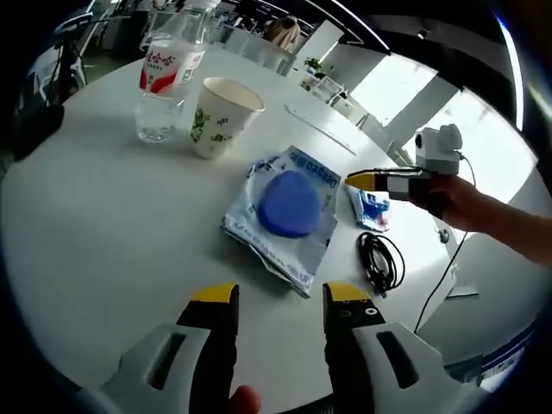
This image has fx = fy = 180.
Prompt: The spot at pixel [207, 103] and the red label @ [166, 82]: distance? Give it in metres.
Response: 0.048 m.

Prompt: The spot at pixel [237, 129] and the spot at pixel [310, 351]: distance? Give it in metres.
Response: 0.228 m.

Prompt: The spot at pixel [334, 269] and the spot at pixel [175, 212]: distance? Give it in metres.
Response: 0.186 m.

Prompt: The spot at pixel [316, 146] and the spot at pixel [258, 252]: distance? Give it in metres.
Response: 0.331 m.

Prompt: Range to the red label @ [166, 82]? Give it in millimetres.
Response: 108 mm.

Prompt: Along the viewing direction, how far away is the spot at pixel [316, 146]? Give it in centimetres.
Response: 40.2 cm.

